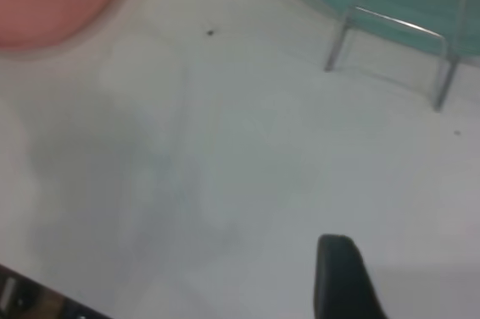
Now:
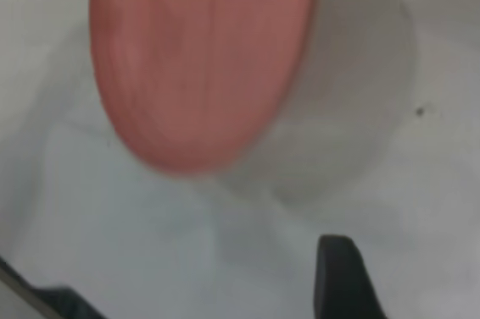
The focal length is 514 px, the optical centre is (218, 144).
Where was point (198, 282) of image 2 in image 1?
[20, 180]
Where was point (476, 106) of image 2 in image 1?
[249, 31]
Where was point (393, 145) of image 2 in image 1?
[192, 60]
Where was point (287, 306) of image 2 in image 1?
[105, 189]
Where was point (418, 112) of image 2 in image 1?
[208, 34]
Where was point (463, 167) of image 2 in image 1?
[240, 74]
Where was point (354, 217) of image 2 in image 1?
[161, 115]
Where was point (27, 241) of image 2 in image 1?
out of view
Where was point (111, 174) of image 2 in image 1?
out of view
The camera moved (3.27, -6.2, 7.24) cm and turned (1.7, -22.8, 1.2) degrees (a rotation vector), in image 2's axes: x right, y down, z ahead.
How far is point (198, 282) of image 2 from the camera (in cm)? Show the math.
In image 1: (20, 180)
Lens distortion: small
Without the rotation = (20, 180) rotated by (-1.7, 22.8, -1.2) degrees = (234, 194)
Disparity in y = 194 − 282 = -88 px
Pixels from centre = 194 − 144 = 50 px
Depth = (focal length × move down − pixels from centre × move ahead) / disparity = (514 × (-6.2) − 50 × 7.24) / (-88) = (-3186.8 − 362) / (-88) = -3548.8 / (-88) = 40.3 cm
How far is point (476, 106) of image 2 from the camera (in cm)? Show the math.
In image 1: (249, 31)
Lens distortion: small
Without the rotation = (249, 31) rotated by (-1.7, 22.8, -1.2) degrees = (468, 32)
Disparity in y = 32 − 106 = -74 px
Pixels from centre = 32 − 144 = -112 px
Depth = (focal length × move down − pixels from centre × move ahead) / disparity = (514 × (-6.2) − (-112) × 7.24) / (-74) = (-3186.8 − (-810.88)) / (-74) = -2375.92 / (-74) = 32.1 cm
